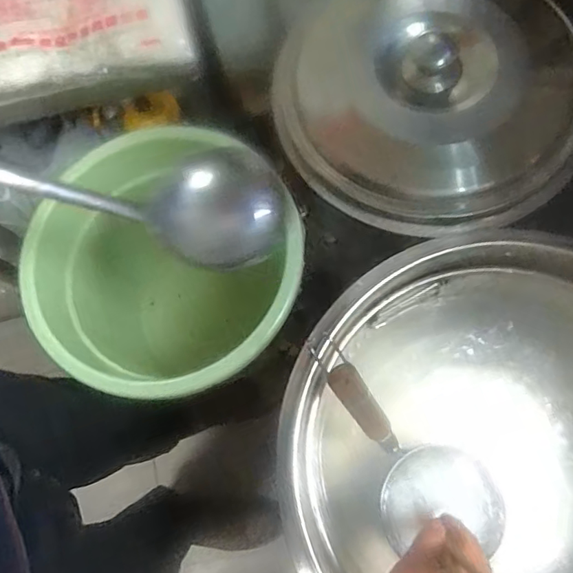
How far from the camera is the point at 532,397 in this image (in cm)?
65.2

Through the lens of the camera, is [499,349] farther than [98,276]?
No

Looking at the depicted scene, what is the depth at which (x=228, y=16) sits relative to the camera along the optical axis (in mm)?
1060

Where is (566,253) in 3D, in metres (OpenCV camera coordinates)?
(0.284, -0.034, 0.534)

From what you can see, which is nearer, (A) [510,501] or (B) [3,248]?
(A) [510,501]

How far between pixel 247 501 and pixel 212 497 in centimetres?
7.7

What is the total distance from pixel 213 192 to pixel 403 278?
0.743ft

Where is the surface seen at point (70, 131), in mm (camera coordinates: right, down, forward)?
(-349, -252, 885)

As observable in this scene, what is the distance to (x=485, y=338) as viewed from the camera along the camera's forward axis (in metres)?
0.669

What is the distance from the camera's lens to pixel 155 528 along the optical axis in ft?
3.632

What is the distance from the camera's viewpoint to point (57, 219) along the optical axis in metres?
0.675

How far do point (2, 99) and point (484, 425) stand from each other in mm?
702

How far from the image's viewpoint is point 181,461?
122.7cm

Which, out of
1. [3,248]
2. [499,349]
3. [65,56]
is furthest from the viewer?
[3,248]

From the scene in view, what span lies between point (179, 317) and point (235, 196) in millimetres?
451

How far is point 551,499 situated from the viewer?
62.3 cm

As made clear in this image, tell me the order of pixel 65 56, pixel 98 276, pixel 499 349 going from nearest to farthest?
pixel 65 56, pixel 499 349, pixel 98 276

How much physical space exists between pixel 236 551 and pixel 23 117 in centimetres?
98.8

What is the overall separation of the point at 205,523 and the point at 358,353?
61.6 cm

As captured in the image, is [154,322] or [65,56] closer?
[65,56]

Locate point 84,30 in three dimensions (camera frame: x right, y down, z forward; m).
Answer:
(-0.221, -0.280, 0.595)

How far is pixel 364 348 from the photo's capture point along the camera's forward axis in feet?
2.447

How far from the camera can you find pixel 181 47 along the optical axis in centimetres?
58.6
